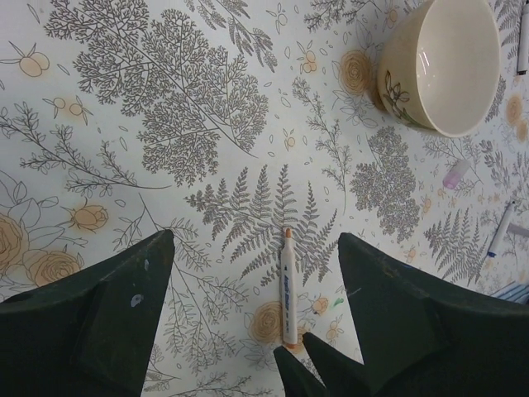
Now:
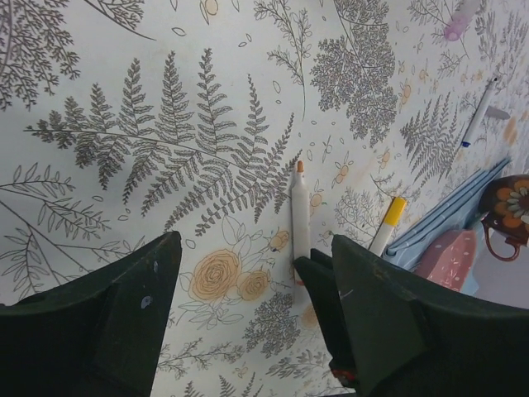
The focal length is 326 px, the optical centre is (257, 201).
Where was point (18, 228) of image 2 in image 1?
hidden
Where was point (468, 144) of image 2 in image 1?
[494, 254]
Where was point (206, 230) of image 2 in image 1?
[268, 282]
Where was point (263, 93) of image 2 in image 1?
[317, 193]
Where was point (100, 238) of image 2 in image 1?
[203, 272]
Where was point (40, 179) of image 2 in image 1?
[183, 227]
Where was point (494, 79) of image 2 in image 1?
[512, 202]
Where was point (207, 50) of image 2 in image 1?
[285, 165]
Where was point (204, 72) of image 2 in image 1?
[282, 177]
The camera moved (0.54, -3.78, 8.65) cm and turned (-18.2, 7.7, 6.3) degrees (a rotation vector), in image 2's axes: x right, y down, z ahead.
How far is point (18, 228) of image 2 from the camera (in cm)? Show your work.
Match in image 1: hidden, so can't triangulate
Depth by eye ~ 13.9 cm
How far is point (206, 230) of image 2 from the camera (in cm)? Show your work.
Match in image 1: (268, 282)
Lens distortion: small
With the camera's turn undone = (268, 282) rotated by (18.2, -7.7, -6.3) degrees = (227, 178)
Disparity in y = 178 - 230 = -52 px
Pixels from centre = 178 - 201 = -23 px
Depth = (focal length * move down - pixels from centre * move ahead) / disparity = (326 * (-3.78) - (-23) * 8.65) / (-52) = (-1232.28 - (-198.95)) / (-52) = -1033.33 / (-52) = 19.9 cm
